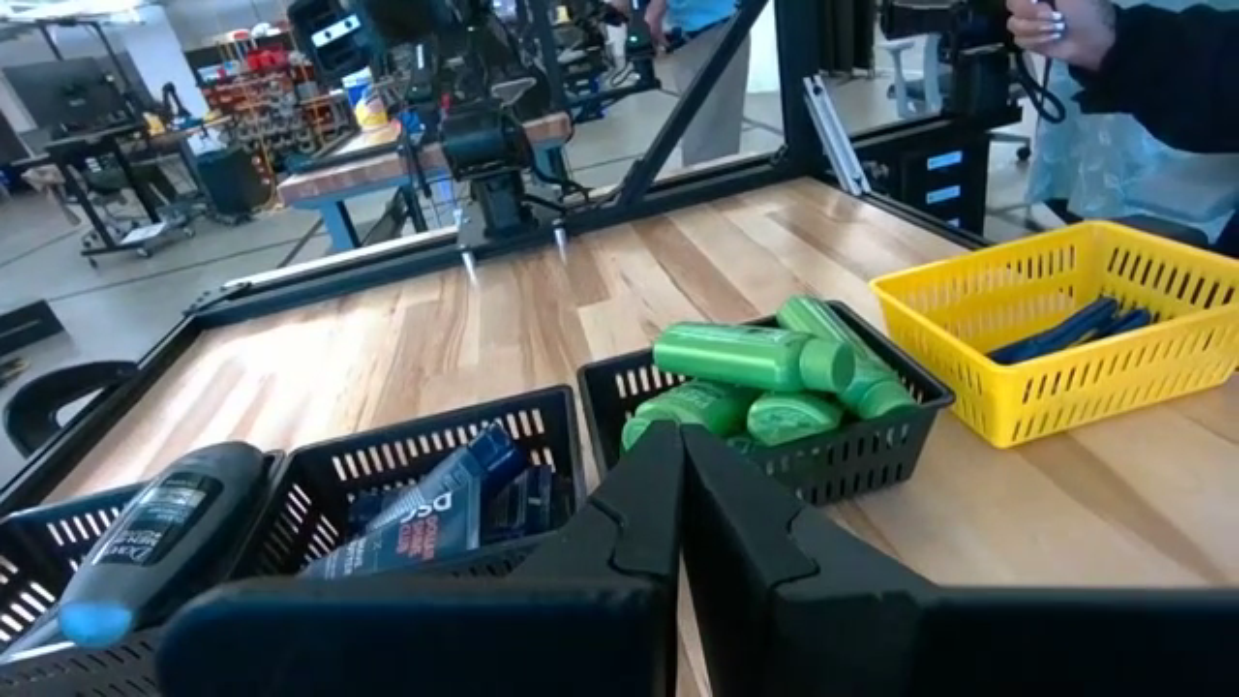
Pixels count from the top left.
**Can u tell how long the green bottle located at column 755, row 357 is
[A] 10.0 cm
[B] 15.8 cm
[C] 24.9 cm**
A

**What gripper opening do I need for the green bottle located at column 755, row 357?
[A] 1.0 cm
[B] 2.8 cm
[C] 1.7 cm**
B

